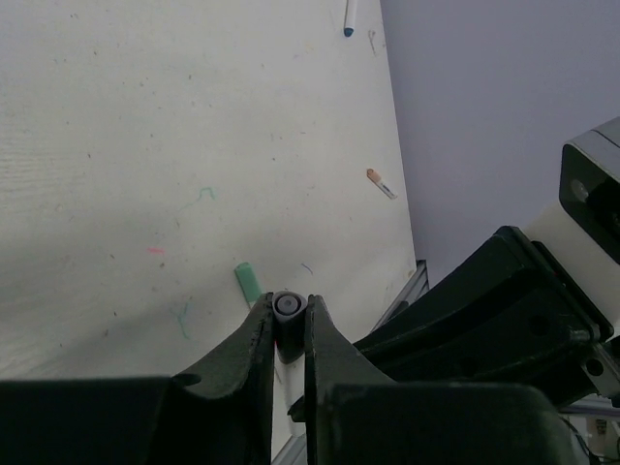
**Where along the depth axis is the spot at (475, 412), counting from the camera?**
3.2 cm

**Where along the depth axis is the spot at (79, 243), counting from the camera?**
18.9 cm

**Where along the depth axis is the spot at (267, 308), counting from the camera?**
12.4 cm

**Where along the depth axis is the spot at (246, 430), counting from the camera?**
6.8 cm

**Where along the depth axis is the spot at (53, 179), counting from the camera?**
18.0 cm

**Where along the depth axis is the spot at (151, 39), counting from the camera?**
23.8 cm

